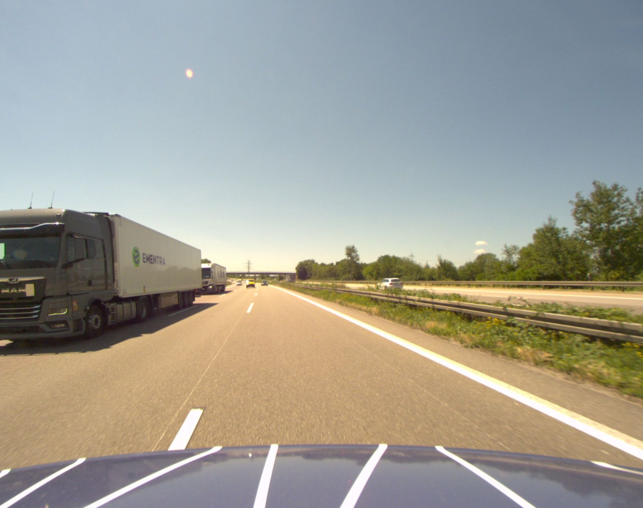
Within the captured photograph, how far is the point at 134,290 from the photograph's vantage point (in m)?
11.1

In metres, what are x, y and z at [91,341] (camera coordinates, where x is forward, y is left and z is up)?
(8.29, 6.75, -2.53)

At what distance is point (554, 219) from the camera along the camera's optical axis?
36.2 meters

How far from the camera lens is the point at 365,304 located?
16.8 metres

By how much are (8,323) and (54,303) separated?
4.47ft

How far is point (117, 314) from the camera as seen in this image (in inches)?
386

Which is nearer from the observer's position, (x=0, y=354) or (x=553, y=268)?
(x=0, y=354)

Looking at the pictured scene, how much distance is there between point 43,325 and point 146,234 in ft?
20.2

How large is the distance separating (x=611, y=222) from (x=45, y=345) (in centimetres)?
4028

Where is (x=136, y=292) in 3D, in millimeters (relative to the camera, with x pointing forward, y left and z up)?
(11265, 7111, -1440)

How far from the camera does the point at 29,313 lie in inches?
280

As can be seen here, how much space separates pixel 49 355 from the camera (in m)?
6.88

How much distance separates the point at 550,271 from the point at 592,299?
1516 cm

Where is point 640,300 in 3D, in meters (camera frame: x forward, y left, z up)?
(19.67, -16.58, -2.62)

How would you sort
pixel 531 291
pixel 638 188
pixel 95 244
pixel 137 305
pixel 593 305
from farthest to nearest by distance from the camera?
pixel 638 188, pixel 531 291, pixel 593 305, pixel 137 305, pixel 95 244

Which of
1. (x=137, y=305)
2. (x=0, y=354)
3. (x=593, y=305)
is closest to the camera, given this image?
(x=0, y=354)

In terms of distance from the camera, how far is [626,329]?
572 centimetres

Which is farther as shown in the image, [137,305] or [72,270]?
[137,305]

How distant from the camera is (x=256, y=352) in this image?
277 inches

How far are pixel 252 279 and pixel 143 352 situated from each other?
63052mm

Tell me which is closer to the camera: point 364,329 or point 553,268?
point 364,329

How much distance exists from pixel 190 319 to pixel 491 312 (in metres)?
11.2

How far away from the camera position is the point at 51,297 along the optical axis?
23.5ft
